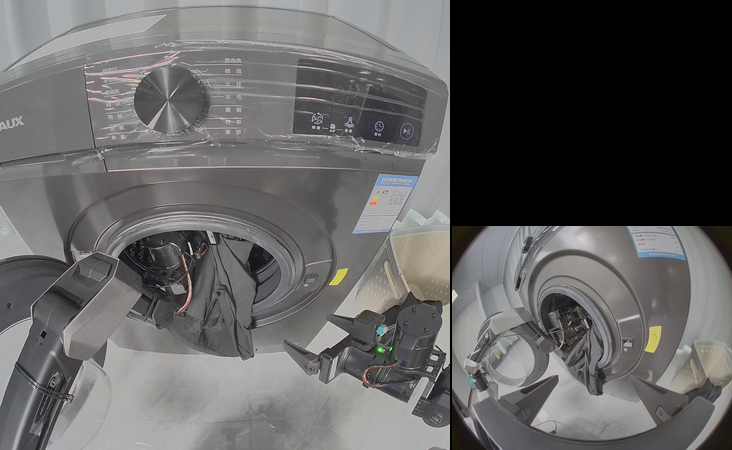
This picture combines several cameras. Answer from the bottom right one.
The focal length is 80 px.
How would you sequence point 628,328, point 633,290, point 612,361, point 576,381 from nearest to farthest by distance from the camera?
point 633,290, point 628,328, point 612,361, point 576,381

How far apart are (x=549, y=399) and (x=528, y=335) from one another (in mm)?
541

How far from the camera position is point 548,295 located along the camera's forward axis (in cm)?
17.6

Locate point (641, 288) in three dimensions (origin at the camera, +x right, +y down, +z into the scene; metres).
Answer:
(0.064, -0.064, 0.076)

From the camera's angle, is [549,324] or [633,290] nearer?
[633,290]

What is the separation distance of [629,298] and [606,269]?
0.175 feet

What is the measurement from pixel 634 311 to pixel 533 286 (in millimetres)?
310

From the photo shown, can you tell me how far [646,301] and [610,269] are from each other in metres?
0.07

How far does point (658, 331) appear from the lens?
0.09 meters

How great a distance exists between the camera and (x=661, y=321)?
3.30 inches

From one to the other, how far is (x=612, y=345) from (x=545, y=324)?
0.30m

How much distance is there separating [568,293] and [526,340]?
317mm

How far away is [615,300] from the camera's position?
111mm

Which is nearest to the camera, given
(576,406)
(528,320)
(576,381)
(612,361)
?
(612,361)

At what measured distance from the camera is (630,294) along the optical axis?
92mm

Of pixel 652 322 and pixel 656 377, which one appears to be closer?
pixel 652 322

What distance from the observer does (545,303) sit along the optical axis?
0.744 feet

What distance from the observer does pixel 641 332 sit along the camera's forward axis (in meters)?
0.12

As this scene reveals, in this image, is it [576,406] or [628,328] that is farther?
[576,406]

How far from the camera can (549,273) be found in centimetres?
13.4

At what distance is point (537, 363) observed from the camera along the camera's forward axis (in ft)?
1.13

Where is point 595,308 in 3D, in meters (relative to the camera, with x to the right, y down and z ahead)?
(0.006, -0.055, 0.135)

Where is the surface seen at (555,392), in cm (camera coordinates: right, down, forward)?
(-30.1, 44.8, 50.3)
